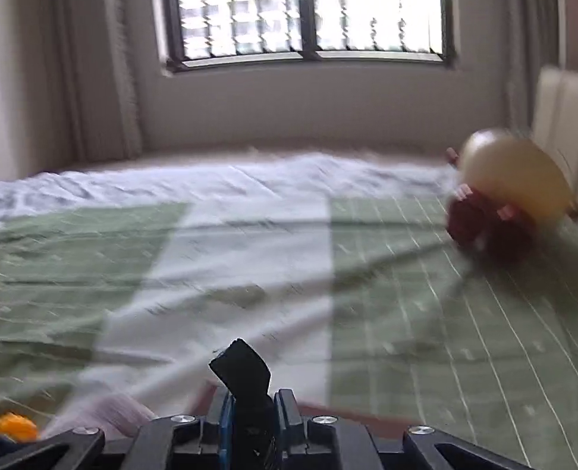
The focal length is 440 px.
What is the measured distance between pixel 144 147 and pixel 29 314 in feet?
5.703

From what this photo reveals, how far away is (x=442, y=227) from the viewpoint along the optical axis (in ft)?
2.653

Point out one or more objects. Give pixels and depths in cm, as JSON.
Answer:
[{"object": "bed", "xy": [246, 261], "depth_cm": 72.3}, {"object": "orange toy", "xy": [14, 426], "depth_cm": 36.5}]

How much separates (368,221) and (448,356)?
39.2cm

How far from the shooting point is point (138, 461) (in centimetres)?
6.7

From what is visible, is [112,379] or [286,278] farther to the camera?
[286,278]

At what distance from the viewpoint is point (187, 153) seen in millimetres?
1968

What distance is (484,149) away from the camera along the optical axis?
70.2 cm

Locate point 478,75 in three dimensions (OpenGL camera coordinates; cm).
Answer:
(86.9, 75.0, -180.8)

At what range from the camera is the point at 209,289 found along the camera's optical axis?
61.9cm

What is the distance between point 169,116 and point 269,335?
186.4 cm

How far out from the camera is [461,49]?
178.5 cm

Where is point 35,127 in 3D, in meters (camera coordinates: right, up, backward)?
(-1.225, 0.568, -1.878)

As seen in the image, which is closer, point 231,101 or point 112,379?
point 112,379

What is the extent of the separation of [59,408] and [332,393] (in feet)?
1.008

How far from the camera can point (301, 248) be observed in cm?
75.0

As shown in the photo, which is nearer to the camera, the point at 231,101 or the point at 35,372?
the point at 35,372

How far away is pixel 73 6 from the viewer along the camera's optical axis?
1.838m
